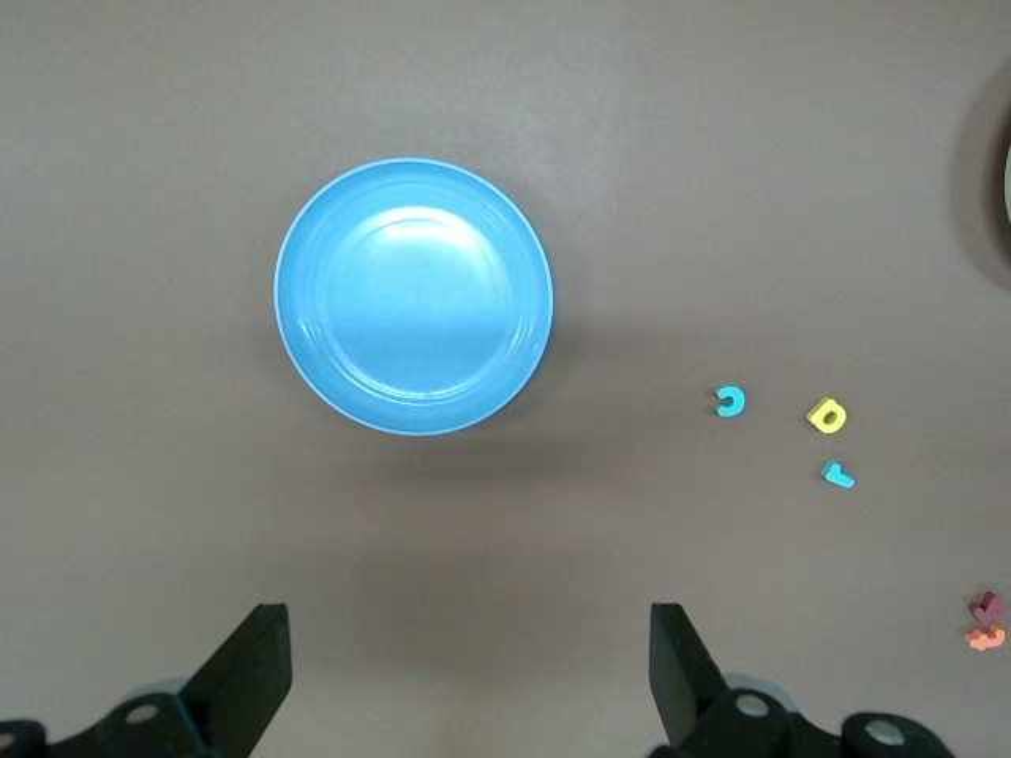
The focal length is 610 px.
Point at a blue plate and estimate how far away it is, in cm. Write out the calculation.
Location: (413, 283)
Endpoints: (275, 296), (552, 296)
Apparent span = 552 - 275 = 277 px
Actual span ≈ 19.8 cm
Distance from the camera = focal length * actual span / apparent span = 610 * 19.8 / 277 = 43.6 cm
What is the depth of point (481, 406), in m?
0.463
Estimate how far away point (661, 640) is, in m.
0.139
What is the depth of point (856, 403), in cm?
48.9
